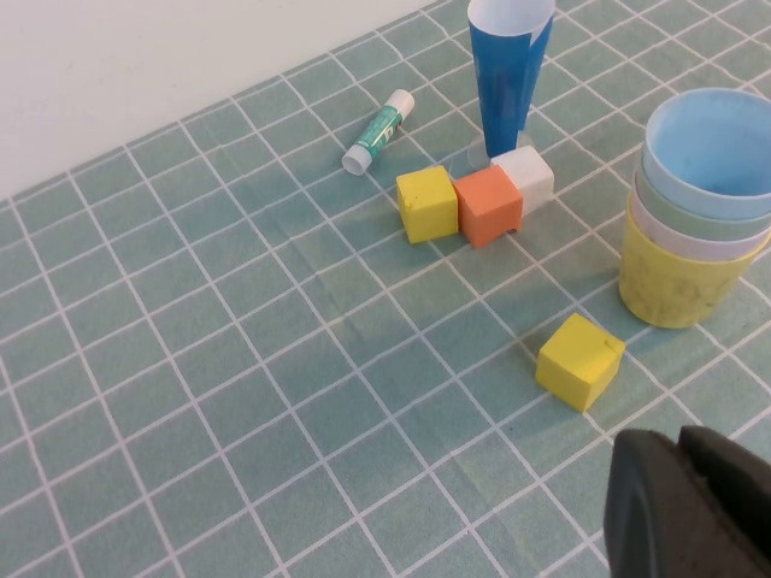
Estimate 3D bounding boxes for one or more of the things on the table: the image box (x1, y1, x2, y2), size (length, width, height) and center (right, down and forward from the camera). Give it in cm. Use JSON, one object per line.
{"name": "yellow cube", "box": [536, 313, 625, 412], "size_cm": [3.9, 3.8, 3.6], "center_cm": [11.4, 4.7, 43.1]}
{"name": "yellow cup", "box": [619, 197, 766, 329], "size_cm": [7.0, 2.5, 8.7], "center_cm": [16.2, 0.0, 42.8]}
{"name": "orange cube", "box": [454, 165, 524, 248], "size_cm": [4.0, 3.6, 3.8], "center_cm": [6.8, -5.3, 50.6]}
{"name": "yellow cube", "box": [396, 166, 458, 243], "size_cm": [3.8, 3.5, 3.8], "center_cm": [2.8, -5.5, 51.2]}
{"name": "white cube", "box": [492, 146, 554, 214], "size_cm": [3.5, 3.0, 3.2], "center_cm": [9.9, -7.6, 52.4]}
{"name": "green and white tube", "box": [342, 89, 414, 176], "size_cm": [8.3, 1.9, 1.9], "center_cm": [-0.3, -12.1, 57.4]}

